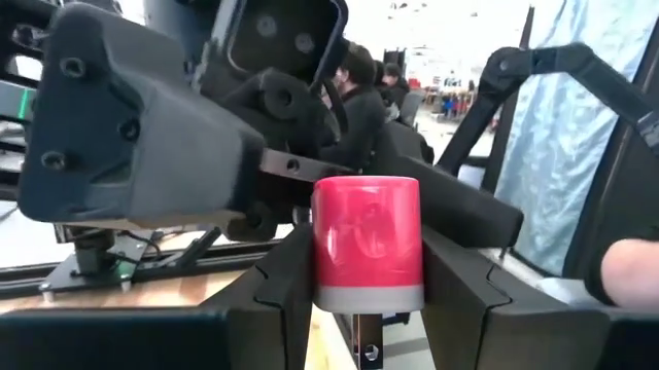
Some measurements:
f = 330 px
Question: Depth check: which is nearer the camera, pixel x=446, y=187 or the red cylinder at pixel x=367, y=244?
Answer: the red cylinder at pixel x=367, y=244

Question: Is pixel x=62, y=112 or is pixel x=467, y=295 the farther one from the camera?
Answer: pixel x=62, y=112

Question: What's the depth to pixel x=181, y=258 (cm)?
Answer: 60.1 cm

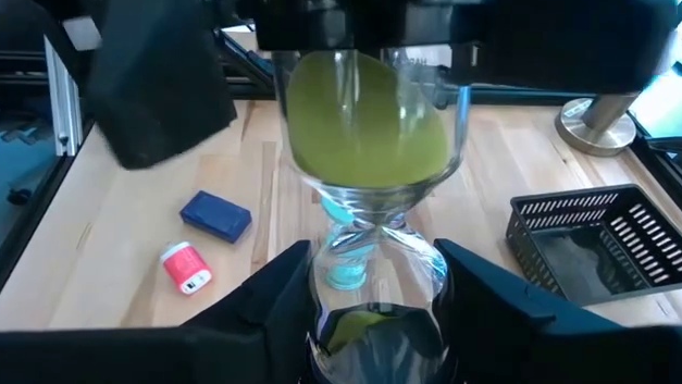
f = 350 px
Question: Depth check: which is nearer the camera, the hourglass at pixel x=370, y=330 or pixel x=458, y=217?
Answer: the hourglass at pixel x=370, y=330

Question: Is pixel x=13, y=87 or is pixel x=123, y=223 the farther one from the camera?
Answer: pixel x=13, y=87

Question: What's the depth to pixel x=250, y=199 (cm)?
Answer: 39.1 cm

